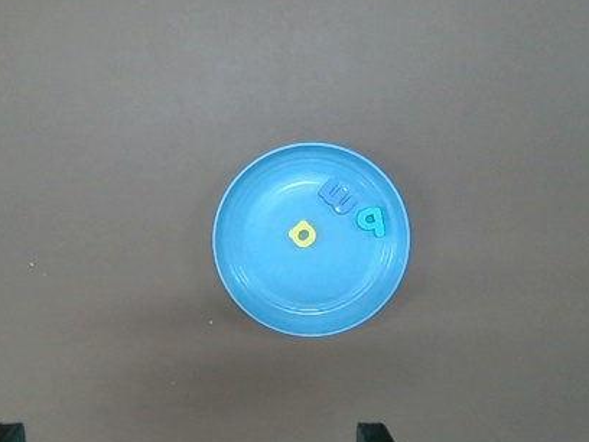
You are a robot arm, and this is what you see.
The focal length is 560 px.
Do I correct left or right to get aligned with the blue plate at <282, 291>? right
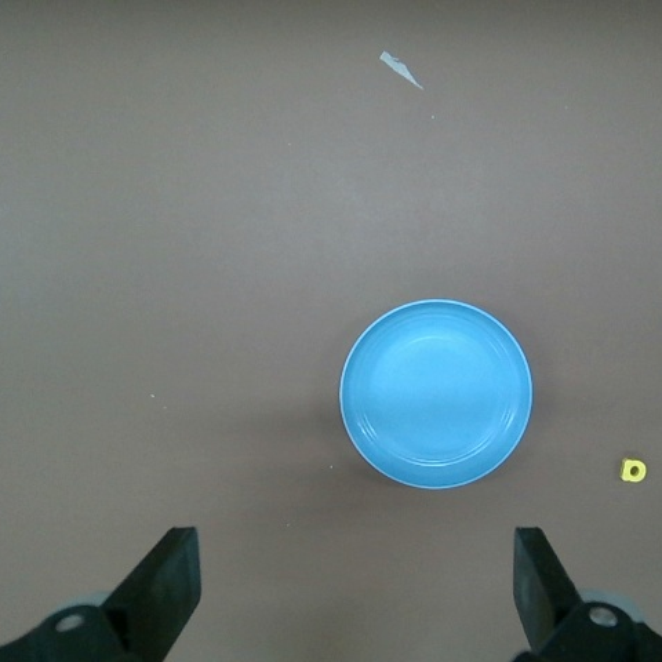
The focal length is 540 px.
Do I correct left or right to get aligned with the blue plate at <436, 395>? right
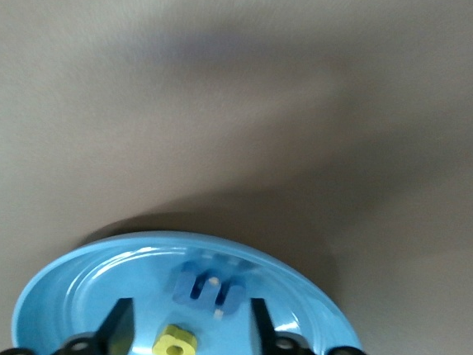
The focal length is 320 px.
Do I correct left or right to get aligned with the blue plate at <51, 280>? left
